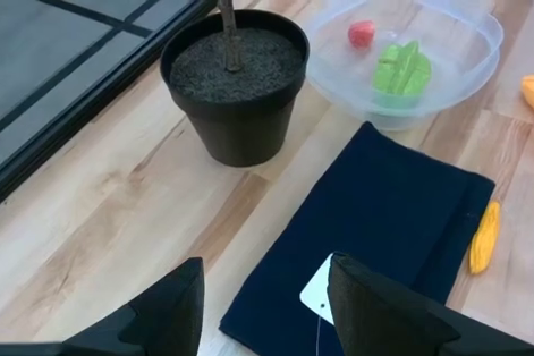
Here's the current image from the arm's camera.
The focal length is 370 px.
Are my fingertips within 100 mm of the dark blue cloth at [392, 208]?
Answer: no
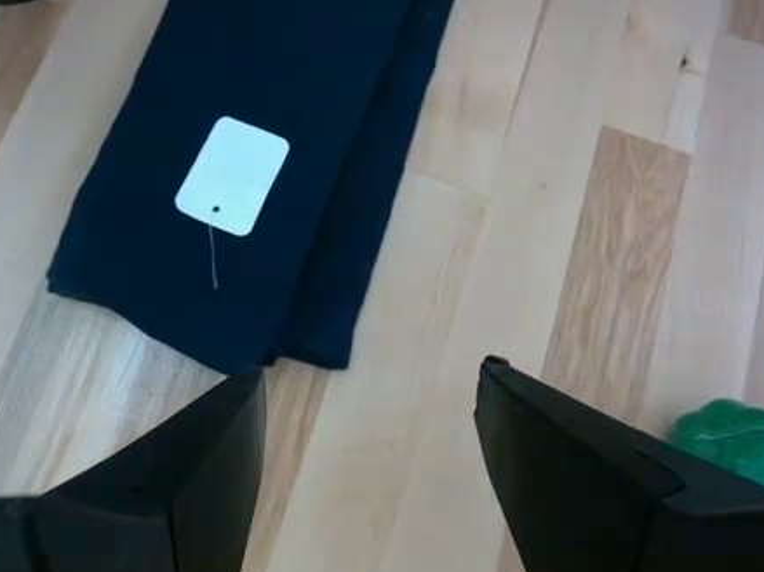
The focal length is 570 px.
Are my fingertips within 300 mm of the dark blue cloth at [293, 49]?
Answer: yes
